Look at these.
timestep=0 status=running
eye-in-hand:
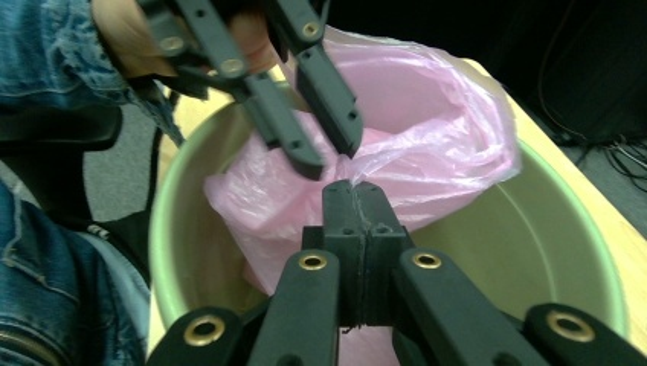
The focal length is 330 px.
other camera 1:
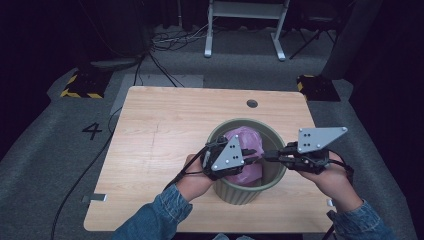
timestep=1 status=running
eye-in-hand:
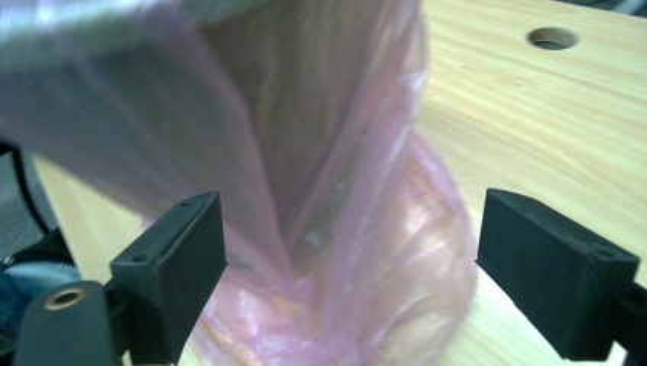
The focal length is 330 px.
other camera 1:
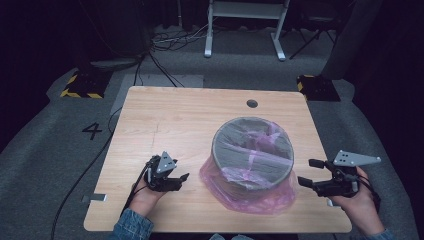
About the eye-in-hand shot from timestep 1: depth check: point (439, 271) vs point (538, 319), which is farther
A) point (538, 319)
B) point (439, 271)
B
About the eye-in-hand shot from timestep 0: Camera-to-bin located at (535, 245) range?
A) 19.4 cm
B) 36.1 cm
A
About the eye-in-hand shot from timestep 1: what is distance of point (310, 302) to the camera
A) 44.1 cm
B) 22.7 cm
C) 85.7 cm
B
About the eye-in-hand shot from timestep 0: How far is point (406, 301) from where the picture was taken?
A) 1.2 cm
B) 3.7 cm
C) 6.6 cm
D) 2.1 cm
C
